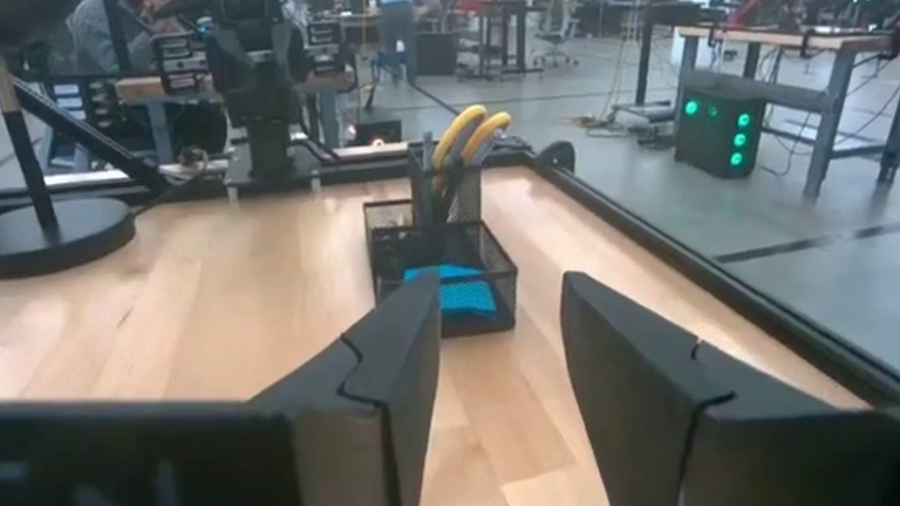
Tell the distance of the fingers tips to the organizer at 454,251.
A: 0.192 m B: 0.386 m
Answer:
B
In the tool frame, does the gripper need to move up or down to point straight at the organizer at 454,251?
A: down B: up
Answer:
A
